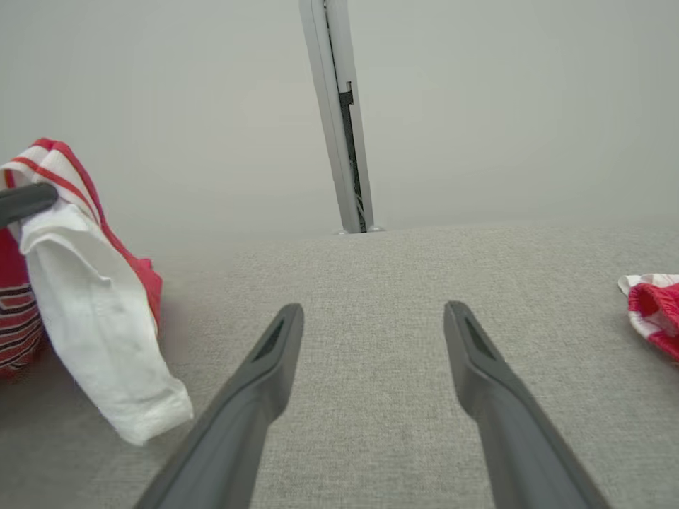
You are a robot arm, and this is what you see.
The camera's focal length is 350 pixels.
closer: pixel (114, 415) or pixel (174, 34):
pixel (114, 415)
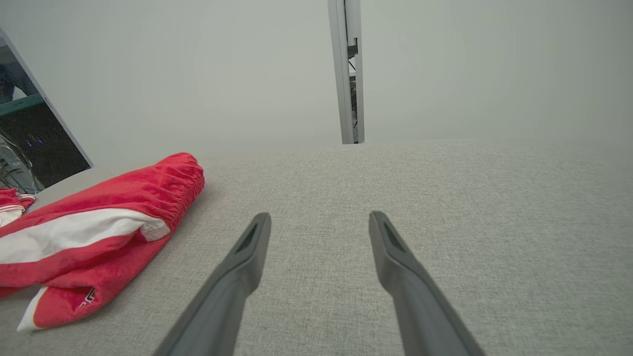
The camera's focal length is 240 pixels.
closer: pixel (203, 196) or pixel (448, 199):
pixel (448, 199)
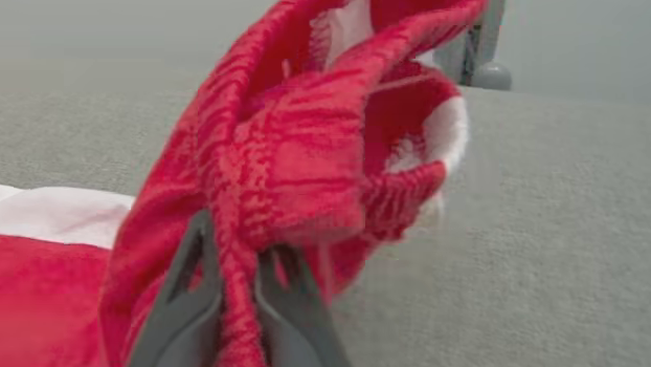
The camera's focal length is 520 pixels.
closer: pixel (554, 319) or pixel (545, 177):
pixel (554, 319)
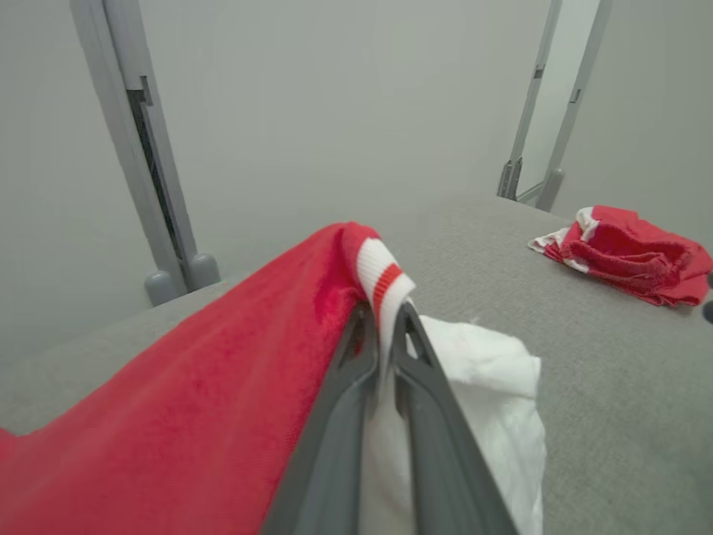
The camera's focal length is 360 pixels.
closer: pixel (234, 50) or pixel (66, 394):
pixel (66, 394)
